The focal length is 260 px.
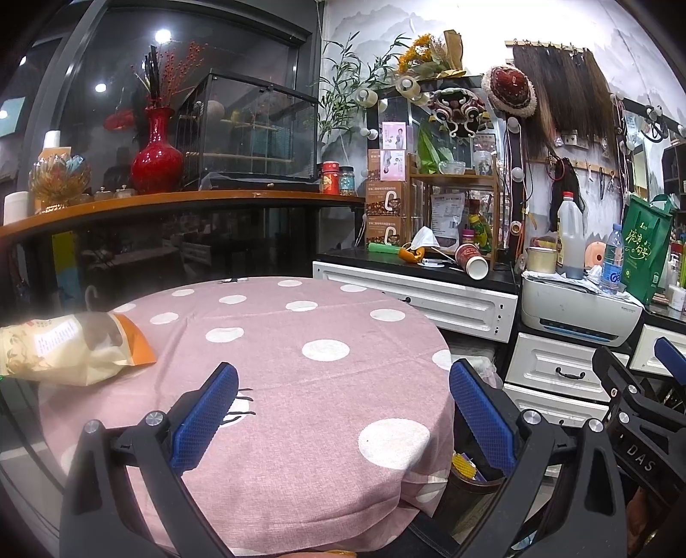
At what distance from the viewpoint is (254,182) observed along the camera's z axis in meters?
0.882

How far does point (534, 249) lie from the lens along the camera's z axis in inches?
25.04

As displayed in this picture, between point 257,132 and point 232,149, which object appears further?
point 257,132

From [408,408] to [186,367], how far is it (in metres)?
0.301

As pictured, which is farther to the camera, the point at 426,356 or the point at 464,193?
the point at 464,193

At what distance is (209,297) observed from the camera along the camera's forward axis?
62.3 cm

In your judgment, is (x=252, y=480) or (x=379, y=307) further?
(x=379, y=307)

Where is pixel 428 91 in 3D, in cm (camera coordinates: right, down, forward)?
(39.8, -92.8, 94.3)

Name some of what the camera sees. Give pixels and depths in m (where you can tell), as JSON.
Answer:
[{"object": "glass case", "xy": [253, 129]}, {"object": "pink dotted tablecloth", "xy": [275, 344], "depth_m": 0.407}, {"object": "red vase", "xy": [157, 159], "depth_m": 0.712}]

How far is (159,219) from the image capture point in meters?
1.711

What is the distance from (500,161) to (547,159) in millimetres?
216

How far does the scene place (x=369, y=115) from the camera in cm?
117.8

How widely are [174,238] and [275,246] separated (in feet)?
3.149

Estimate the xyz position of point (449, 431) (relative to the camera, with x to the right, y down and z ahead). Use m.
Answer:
(0.128, 0.175, 0.270)

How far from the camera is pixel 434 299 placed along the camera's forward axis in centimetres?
79.6

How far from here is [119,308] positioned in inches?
20.16

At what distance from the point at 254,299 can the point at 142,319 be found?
28.3 centimetres

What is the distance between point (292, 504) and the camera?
14.6 cm
